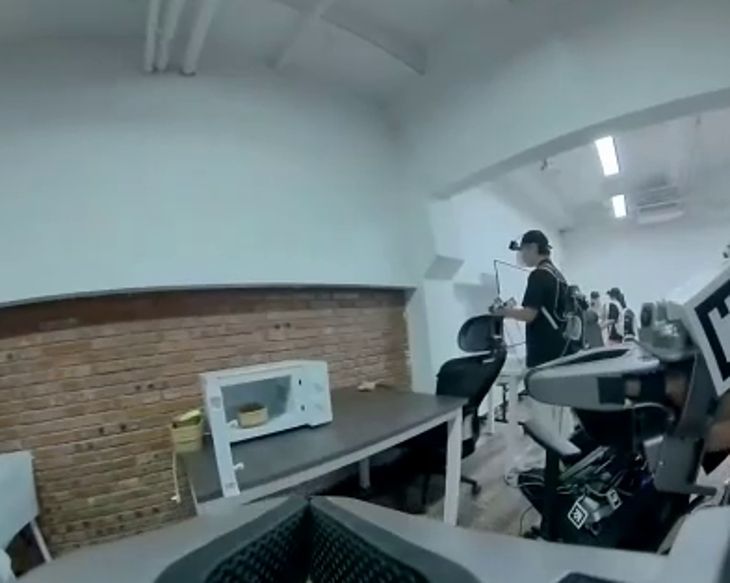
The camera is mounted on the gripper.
what is distance of the point at 359,312 to the camera
Round it. Tell me briefly.
=> Looks like 6 ft.
distance the point at 86,418 and the point at 355,143
Round it. Answer in a sentence.
=> It comes to 8 ft.
Going by depth from the camera, is the point at 236,414 the nearer one relative to the point at 528,207?
=> Yes.
What is the distance between the camera and the point at 448,479? Round it. Tell me briefly.
=> Somewhere near 4 ft.
If you measured from the camera, would the point at 190,392 or the point at 355,143 be closer? Tell me briefly.
=> The point at 190,392.
